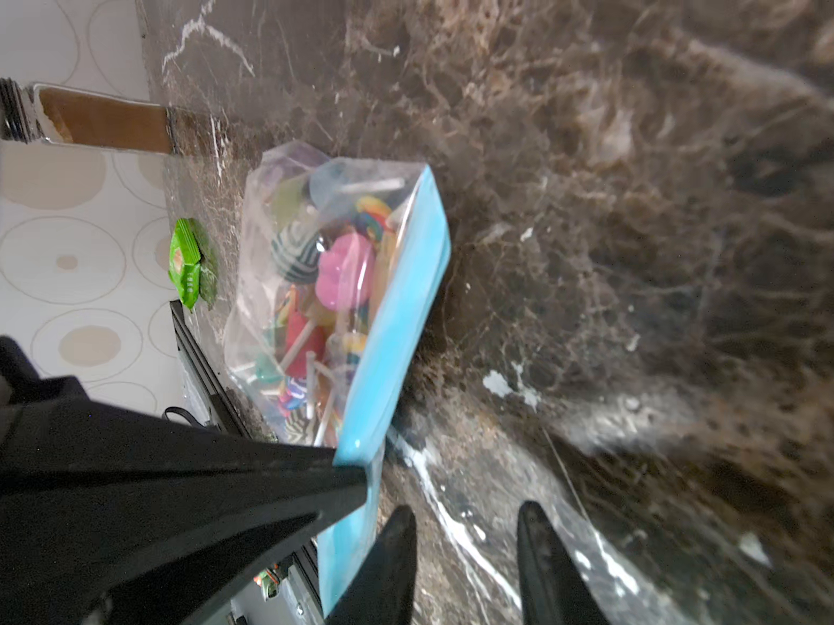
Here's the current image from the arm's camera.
- the strip at (399, 332) lateral offset from jaws: 18 mm to the left
- the green packet at (191, 265) fingertip range: 379 mm
- the strip at (399, 332) up/down from approach axis (gripper frame): 42 mm up
